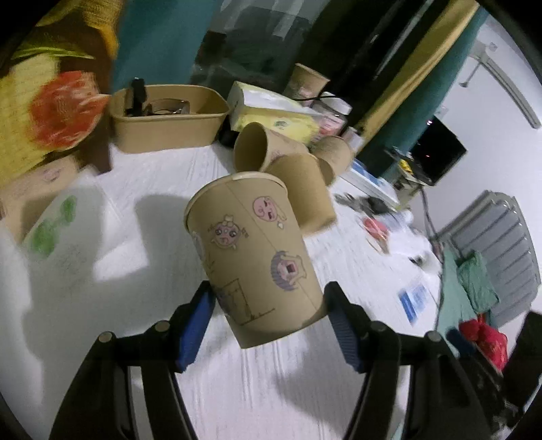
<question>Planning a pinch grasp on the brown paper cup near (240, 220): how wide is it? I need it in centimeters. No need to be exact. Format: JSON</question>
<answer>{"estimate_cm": 6}</answer>
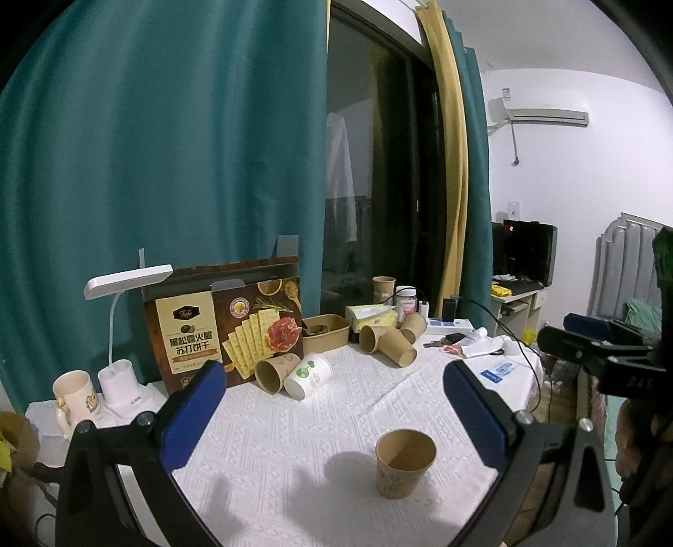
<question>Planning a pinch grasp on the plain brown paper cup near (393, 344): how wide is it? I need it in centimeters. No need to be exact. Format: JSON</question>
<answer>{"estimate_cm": 6}</answer>
